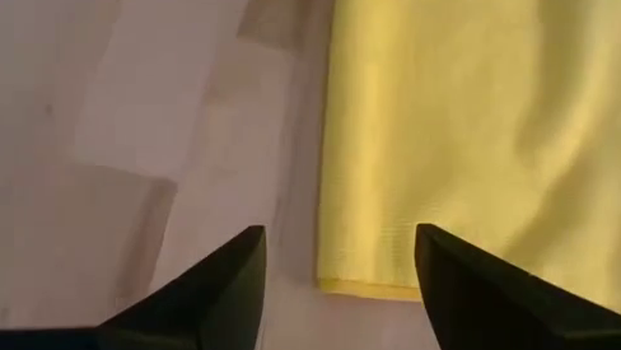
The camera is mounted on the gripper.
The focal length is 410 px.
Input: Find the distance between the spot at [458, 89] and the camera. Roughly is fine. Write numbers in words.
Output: one hundred ninety-nine millimetres
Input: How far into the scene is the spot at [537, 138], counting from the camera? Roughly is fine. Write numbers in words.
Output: two hundred millimetres
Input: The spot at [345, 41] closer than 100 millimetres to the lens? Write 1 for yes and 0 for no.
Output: 0
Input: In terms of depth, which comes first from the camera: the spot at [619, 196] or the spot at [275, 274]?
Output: the spot at [275, 274]
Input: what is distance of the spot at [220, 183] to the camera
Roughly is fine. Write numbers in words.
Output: one hundred sixty-six millimetres
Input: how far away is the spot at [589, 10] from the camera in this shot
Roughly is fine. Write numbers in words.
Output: two hundred twenty-nine millimetres
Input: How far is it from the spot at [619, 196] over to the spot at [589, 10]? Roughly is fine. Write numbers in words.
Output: one hundred six millimetres
